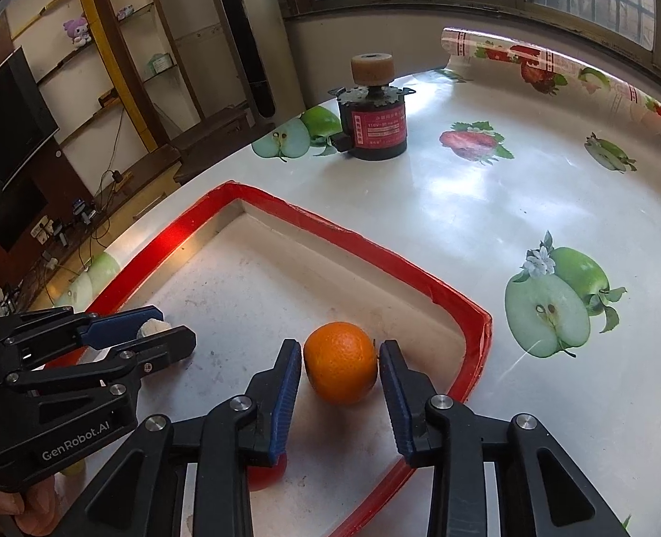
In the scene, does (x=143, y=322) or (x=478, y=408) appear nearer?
(x=478, y=408)

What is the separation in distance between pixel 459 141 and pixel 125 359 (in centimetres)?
30.6

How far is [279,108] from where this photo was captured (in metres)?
1.655

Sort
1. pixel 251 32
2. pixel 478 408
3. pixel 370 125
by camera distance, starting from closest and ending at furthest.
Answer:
1. pixel 478 408
2. pixel 370 125
3. pixel 251 32

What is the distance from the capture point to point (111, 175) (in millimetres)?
1452

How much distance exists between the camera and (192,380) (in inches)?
5.69

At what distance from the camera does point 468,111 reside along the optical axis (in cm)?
28.1

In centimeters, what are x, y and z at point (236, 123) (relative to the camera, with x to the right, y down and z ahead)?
(-46.2, -70.8, 124.6)

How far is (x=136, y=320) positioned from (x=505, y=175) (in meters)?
0.296

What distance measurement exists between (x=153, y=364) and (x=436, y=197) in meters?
0.209

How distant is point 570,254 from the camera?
0.480 feet

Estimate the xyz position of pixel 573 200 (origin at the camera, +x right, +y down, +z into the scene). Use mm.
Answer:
(200, -57, 173)

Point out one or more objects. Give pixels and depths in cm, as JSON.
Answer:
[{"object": "orange", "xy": [341, 362], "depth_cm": 10.2}]

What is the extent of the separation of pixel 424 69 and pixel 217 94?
4.484 feet

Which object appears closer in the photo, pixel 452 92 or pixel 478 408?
pixel 478 408

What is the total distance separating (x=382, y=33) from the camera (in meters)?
1.101

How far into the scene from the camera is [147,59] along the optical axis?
3.874 ft

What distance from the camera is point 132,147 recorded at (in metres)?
1.478
